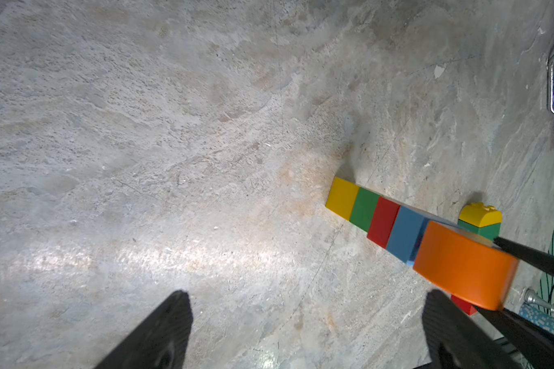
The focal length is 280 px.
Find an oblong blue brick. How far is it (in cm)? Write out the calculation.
Position in the image: (410, 223)
Edge pixels: (398, 258), (415, 211)
Apparent size = sqrt((415 - 398)^2 + (258 - 211)^2) = 50 px
Physical size: about 3.2 cm
Depth = focal length * physical size / apparent size = 280 * 3.2 / 50 = 17.9 cm
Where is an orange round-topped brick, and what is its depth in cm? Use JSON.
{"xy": [459, 260], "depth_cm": 16.0}
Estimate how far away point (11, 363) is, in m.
0.173
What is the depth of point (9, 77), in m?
0.155
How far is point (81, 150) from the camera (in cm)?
17.7
